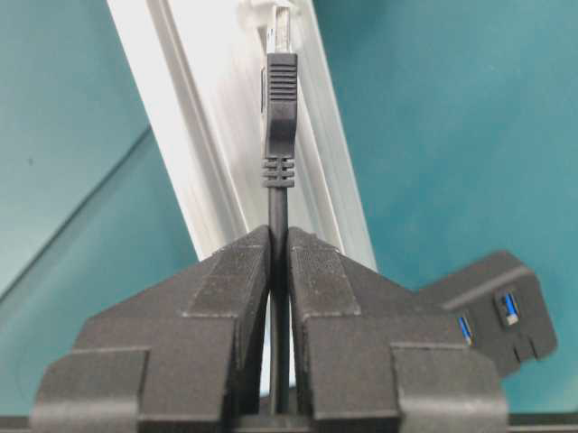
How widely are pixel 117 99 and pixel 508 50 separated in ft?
0.481

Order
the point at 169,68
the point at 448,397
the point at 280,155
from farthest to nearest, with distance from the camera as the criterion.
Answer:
1. the point at 169,68
2. the point at 280,155
3. the point at 448,397

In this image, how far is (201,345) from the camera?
0.077m

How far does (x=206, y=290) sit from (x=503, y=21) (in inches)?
6.91

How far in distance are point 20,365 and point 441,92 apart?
7.72 inches

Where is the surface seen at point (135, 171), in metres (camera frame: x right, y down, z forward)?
(-0.055, -0.020, 0.216)

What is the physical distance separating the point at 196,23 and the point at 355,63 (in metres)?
0.063

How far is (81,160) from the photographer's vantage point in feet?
0.697

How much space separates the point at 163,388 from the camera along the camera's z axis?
0.230 ft

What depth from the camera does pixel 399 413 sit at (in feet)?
0.224

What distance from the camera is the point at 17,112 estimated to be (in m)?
0.205

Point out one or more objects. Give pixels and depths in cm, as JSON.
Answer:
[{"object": "black hub", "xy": [492, 308], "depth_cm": 23.1}]

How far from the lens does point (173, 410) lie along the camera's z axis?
0.067m

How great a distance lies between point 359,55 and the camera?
0.216 meters

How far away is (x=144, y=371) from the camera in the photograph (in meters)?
0.072

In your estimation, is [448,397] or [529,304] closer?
[448,397]

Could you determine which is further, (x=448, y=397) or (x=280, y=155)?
(x=280, y=155)

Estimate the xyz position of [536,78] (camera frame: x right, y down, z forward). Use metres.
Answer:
(0.097, -0.057, 0.227)
